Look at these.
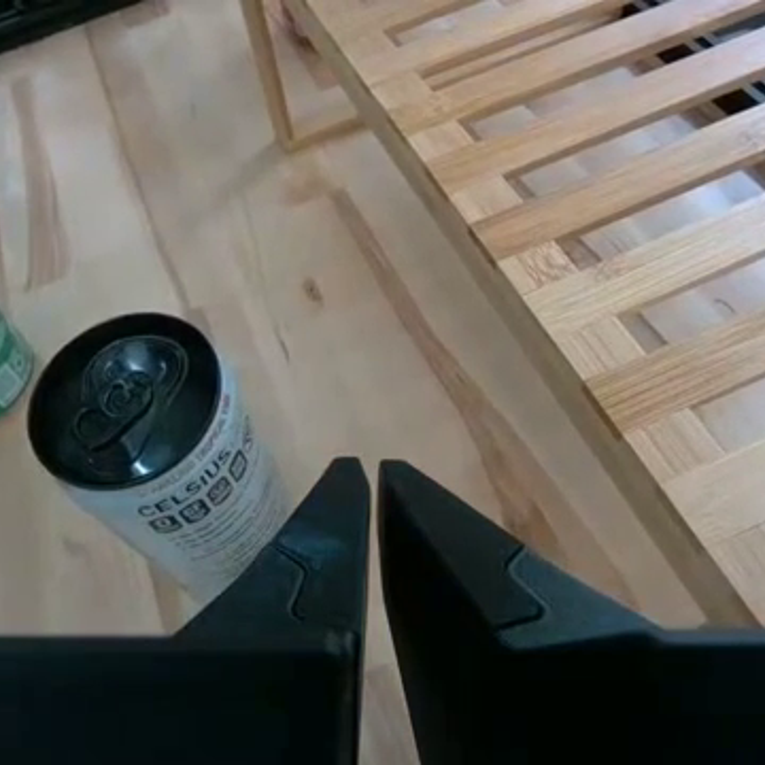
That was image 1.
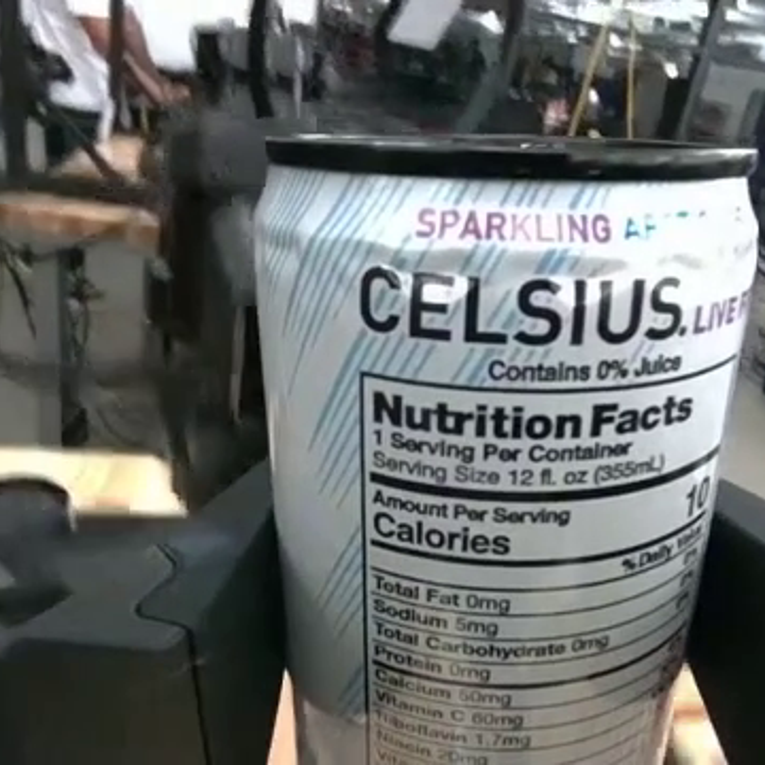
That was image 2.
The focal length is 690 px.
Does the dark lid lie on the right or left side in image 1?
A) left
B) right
A

